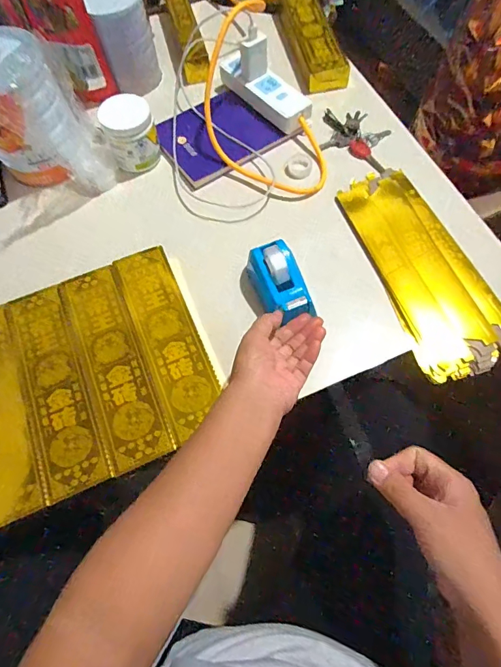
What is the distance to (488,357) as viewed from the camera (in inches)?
18.57

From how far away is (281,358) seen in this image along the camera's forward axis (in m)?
0.459

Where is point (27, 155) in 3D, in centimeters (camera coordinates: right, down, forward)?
(-31.8, -25.4, 57.6)

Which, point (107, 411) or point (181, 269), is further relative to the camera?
point (181, 269)

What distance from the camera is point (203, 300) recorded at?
547 mm

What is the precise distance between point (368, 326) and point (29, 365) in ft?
1.371

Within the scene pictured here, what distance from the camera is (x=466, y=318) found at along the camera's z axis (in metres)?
0.497

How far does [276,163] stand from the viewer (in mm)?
609

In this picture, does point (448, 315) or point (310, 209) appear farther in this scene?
point (310, 209)

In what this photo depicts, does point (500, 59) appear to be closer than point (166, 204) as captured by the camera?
No

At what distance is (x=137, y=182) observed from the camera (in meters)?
0.611

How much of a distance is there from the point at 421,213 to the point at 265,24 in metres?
0.495

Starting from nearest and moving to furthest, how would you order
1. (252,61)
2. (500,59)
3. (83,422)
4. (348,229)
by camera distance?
(83,422) < (348,229) < (252,61) < (500,59)

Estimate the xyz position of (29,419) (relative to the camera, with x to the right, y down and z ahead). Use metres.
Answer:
(-0.242, 0.094, 0.450)

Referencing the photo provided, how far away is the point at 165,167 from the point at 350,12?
116.3 centimetres

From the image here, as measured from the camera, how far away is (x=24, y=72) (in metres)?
0.506

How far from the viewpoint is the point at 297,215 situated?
58.2 cm

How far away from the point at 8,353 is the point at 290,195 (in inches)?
16.78

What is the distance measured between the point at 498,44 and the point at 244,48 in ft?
1.530

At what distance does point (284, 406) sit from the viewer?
37.6 cm

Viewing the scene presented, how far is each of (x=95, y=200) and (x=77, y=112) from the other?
12.7cm

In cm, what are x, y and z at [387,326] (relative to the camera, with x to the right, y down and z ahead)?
(17.6, -0.8, 51.6)

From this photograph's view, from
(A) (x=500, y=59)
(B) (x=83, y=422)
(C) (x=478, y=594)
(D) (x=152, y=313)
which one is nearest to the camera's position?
(C) (x=478, y=594)
